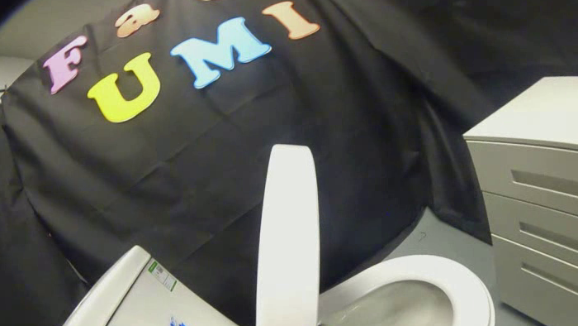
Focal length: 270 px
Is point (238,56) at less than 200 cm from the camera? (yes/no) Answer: Yes
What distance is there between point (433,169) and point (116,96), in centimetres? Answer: 138.4
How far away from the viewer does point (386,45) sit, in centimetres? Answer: 97.9
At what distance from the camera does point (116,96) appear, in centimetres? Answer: 92.7
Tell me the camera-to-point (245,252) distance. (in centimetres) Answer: 97.2
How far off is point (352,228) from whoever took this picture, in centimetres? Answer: 106.6
